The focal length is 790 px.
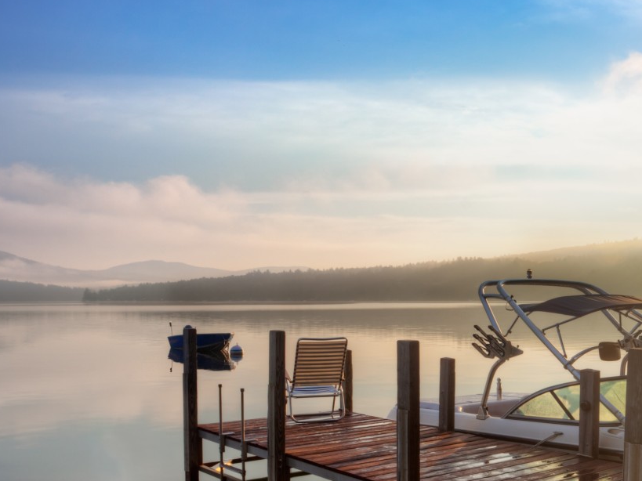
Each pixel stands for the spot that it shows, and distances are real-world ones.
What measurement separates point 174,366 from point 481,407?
31.5 m

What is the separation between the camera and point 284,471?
10.8 metres

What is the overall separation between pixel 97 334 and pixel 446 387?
63.8 meters

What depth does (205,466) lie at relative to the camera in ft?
45.6

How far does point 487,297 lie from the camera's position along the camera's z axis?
12443mm

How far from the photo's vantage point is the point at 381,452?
34.3 ft

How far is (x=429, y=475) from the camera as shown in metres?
8.74

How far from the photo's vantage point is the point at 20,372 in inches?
1577

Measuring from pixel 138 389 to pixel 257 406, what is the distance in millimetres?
9230

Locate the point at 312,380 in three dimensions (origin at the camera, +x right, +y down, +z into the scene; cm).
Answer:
(-10, 254, 1419)

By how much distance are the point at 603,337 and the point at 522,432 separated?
5878 cm

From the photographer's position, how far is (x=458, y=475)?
864cm

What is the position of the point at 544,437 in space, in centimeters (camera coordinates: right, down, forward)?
(294, 261, 985)

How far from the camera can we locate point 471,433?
1123 centimetres

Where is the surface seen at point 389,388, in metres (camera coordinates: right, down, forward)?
(2.56, 5.45, 28.47)

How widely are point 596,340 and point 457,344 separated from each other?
589 inches

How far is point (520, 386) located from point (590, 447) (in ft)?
61.6

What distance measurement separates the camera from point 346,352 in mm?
14198
